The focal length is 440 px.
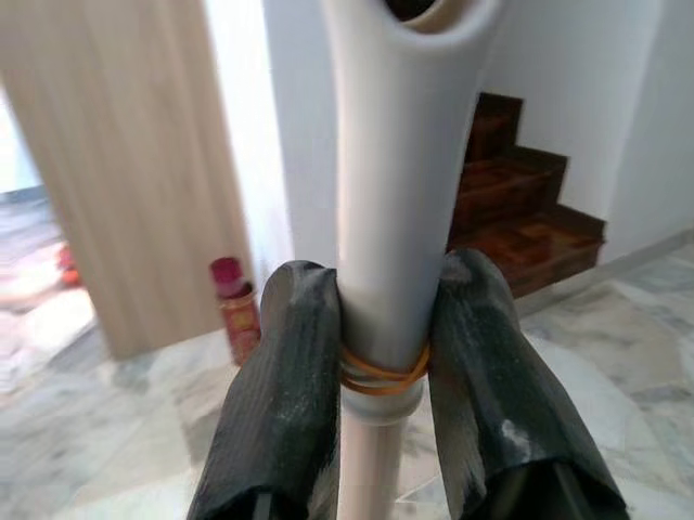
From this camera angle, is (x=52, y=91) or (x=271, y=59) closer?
(x=271, y=59)

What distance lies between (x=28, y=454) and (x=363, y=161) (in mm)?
1326

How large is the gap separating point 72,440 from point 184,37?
99.5 cm

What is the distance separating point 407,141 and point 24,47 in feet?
3.773

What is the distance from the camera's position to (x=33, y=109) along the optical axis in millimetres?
955

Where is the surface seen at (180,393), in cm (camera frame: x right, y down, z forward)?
(-45.2, 36.0, 118.2)

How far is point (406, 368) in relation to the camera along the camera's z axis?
3.49 inches

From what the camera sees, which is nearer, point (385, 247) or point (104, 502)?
point (385, 247)

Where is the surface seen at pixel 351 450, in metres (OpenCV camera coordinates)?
(0.000, 0.047, 0.110)

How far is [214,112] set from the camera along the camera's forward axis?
1108 mm

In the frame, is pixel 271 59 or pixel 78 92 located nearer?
pixel 271 59

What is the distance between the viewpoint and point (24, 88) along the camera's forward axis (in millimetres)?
932

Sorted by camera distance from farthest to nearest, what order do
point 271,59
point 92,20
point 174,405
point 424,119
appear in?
1. point 174,405
2. point 92,20
3. point 271,59
4. point 424,119

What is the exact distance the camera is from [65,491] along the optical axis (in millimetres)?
954

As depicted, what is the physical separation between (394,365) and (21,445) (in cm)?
133.9

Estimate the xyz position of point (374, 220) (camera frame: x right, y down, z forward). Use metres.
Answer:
(0.004, -0.006, 0.071)

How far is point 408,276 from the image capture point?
77 mm

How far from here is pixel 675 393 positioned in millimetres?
1075

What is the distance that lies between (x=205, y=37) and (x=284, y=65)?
0.370 meters

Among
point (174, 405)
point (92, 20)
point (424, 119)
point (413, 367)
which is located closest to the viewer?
point (424, 119)

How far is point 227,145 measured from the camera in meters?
1.158

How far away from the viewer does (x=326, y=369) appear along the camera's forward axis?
66mm
